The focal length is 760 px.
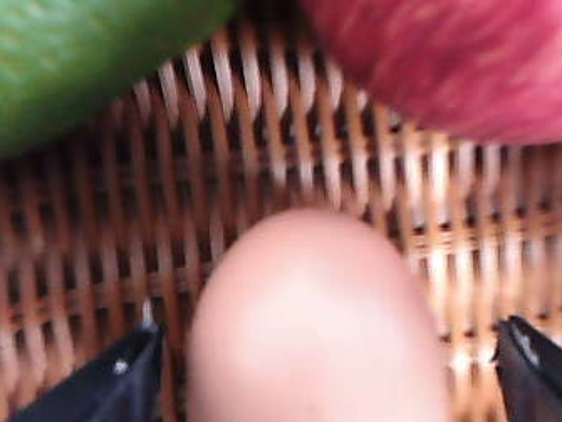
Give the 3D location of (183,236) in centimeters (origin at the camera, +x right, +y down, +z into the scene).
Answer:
(-1.9, 0.5, 14.9)

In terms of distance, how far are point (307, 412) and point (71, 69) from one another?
5.9cm

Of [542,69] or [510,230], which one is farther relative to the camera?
[510,230]

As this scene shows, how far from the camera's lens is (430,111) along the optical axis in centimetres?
9.9

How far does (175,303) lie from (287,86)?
1.86 inches

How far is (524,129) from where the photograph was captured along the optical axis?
9.6cm

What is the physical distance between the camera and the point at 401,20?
0.284 feet

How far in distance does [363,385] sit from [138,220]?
0.189 ft

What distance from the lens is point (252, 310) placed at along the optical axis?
0.12m

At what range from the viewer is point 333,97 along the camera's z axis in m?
0.15

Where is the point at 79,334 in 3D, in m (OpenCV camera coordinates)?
(-0.038, 0.023, 0.151)

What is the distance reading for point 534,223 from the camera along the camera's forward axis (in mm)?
150

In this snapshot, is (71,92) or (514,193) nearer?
(71,92)

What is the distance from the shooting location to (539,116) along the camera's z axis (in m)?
0.09

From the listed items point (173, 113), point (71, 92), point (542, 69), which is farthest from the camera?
point (173, 113)

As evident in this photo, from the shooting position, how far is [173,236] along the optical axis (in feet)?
0.49

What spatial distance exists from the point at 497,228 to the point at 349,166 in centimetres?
3.2

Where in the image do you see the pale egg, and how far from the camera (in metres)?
[317,389], 0.114 metres
